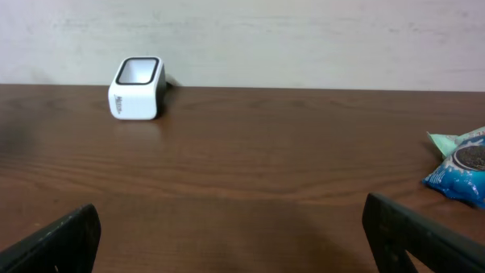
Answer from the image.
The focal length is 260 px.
1. How far to the side of the end effector does the pale green packet at (446, 142) lie?
(1) right 12 in
(2) left 12 in
1
2. Should you shift left or right to be lined up with the blue Oreo pack at (457, 179)?
(1) right
(2) left
1
